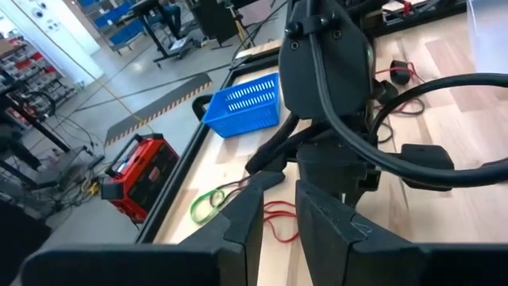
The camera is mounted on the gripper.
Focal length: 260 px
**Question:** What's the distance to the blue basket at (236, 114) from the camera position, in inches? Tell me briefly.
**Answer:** 18.6 inches or so.

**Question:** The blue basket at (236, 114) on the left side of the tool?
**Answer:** Yep.

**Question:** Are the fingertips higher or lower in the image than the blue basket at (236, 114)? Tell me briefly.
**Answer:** In the image, the fingertips appear lower than the blue basket at (236, 114).

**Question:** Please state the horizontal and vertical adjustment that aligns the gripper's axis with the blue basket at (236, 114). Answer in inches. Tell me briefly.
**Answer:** Move 1.9 inches to the left and 2.1 inches down.

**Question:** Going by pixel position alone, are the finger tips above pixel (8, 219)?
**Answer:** Yep.

